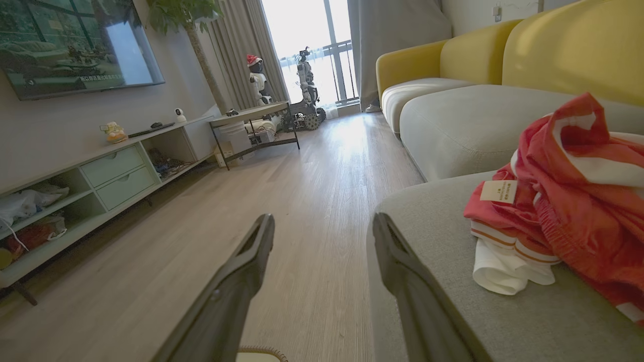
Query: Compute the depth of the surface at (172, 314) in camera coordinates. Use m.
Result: The camera is 0.80 meters from the surface at (172, 314).
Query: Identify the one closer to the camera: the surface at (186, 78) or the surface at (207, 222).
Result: The surface at (207, 222) is the nearer one.
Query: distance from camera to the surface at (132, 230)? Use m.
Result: That's 1.55 meters.
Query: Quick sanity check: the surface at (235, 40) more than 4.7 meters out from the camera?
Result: no
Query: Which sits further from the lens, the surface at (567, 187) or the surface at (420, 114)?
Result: Farther: the surface at (420, 114)
